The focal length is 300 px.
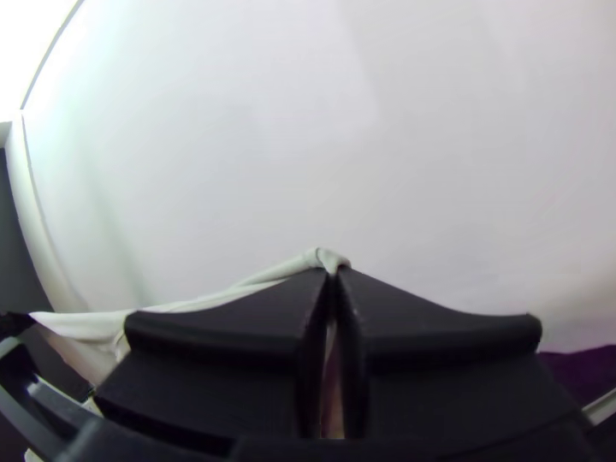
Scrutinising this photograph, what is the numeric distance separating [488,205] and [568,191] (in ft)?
0.462

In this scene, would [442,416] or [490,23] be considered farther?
[490,23]

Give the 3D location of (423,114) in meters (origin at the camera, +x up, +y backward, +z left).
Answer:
(0.153, -0.346, -0.153)

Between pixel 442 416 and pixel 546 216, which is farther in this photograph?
pixel 546 216

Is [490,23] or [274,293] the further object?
[490,23]

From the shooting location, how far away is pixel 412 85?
0.337 meters

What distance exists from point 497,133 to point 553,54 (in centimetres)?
16.1

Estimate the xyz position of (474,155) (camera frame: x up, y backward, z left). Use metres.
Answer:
(0.098, -0.341, -0.224)

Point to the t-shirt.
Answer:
(207, 301)

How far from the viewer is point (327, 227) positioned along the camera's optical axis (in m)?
0.455

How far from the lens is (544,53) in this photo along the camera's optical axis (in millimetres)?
249

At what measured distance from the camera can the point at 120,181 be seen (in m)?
0.581

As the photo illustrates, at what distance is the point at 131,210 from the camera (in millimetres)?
602

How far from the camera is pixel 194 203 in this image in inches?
20.89

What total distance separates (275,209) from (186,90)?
10.57 inches

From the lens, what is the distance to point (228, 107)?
1.420 ft

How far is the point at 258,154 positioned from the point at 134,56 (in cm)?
37.6

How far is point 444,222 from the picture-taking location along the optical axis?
0.391 m
